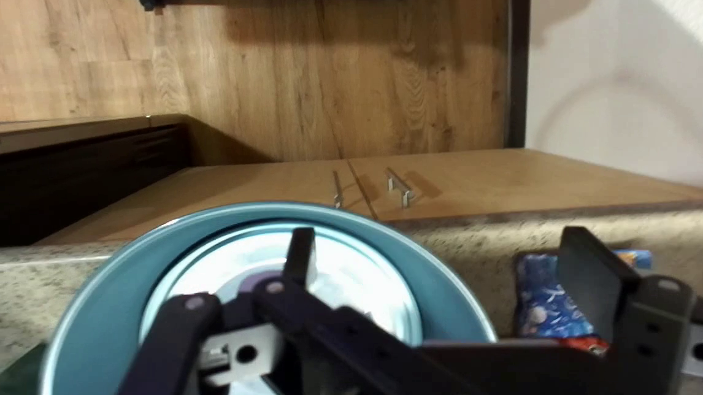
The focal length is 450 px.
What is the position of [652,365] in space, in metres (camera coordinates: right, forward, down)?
(0.055, 0.081, 0.031)

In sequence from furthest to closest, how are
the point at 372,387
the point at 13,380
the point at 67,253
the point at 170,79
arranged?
1. the point at 170,79
2. the point at 67,253
3. the point at 13,380
4. the point at 372,387

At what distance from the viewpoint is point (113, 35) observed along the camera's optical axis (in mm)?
1133

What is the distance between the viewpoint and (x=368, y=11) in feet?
3.850

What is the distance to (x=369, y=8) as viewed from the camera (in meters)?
1.172

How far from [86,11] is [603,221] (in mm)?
1227

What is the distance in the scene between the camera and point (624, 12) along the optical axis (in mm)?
769

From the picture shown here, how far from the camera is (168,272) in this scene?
335 millimetres

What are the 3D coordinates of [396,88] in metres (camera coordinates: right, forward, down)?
(0.123, 1.222, -0.298)

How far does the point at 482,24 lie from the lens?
1209 millimetres

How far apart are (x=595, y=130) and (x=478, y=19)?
1.630 ft

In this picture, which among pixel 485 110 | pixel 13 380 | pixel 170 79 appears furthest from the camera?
pixel 485 110

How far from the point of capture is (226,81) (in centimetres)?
117.8

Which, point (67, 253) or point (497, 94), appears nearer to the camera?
point (67, 253)

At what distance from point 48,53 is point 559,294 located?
127.1 centimetres

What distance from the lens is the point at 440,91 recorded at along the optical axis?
123.7 centimetres

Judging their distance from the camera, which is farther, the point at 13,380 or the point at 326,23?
the point at 326,23

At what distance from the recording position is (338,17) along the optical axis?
3.837 feet

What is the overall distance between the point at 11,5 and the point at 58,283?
1064mm

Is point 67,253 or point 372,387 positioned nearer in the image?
point 372,387

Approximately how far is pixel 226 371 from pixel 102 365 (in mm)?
257

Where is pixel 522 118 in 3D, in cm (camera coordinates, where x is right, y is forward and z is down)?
(45.6, 119.2, -21.0)

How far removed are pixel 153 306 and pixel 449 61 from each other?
107.5 cm
